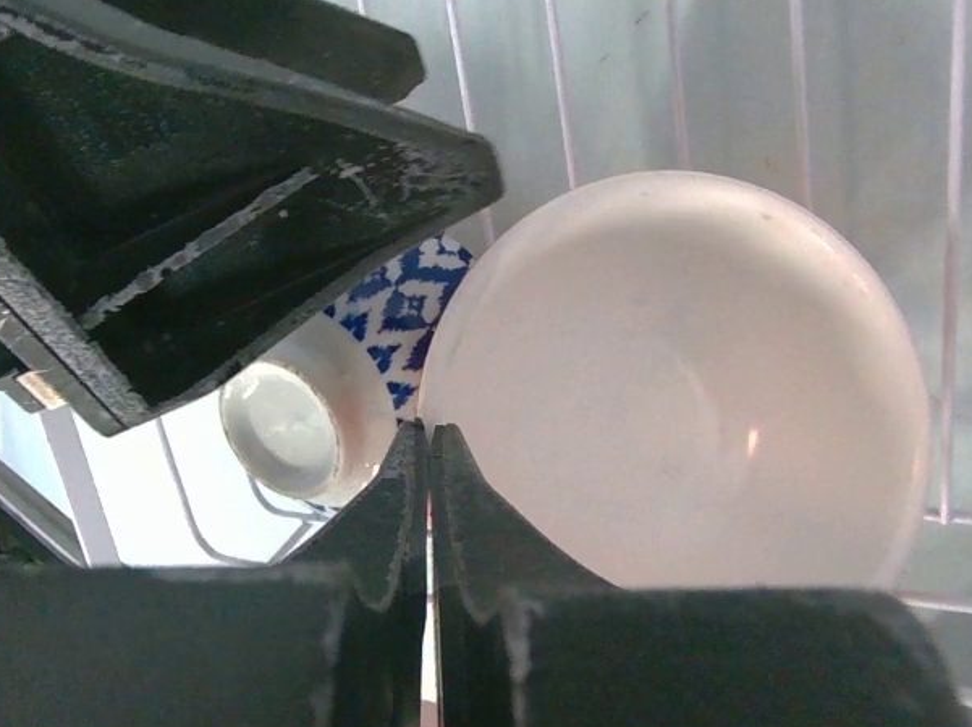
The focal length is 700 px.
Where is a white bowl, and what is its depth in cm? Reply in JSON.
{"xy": [671, 374], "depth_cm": 17.0}
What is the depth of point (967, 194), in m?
0.180
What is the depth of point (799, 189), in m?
0.198
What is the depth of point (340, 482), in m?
0.209
